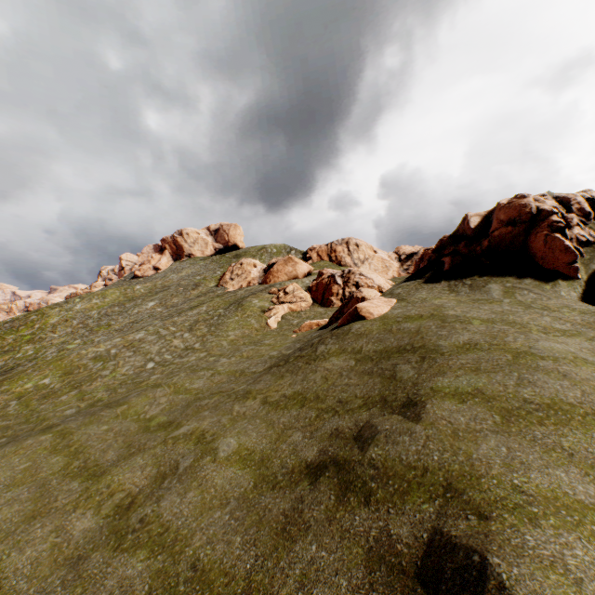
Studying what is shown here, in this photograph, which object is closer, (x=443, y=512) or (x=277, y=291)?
(x=443, y=512)

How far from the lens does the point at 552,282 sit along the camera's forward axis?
16.5 m

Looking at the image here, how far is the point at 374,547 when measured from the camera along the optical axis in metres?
5.67

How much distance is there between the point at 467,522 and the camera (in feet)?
17.0

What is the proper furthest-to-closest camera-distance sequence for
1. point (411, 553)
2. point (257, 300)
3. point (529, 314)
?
point (257, 300)
point (529, 314)
point (411, 553)

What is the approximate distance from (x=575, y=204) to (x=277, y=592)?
25.4 meters

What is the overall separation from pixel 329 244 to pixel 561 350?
6811 centimetres

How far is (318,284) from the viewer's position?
45000mm

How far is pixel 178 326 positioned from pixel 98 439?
24023mm

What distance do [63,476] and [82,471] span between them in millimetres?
711

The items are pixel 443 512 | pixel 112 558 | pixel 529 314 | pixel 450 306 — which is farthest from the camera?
pixel 450 306

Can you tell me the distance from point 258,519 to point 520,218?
2143 cm

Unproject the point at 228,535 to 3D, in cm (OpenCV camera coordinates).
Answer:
(-174, 595, 745)

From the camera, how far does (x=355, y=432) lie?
367 inches

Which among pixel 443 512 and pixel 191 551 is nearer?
pixel 443 512

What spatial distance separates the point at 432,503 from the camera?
5.94m

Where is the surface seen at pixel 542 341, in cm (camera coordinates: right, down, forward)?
(873, 157, 1060)

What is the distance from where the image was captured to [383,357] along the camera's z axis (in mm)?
13258

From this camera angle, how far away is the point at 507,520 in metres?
4.90

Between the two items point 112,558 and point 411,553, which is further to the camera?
point 112,558

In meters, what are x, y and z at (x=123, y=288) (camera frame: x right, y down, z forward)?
(-39.92, -2.02, 68.12)

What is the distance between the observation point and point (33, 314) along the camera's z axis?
55.5 m

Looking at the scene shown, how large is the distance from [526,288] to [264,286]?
125 feet
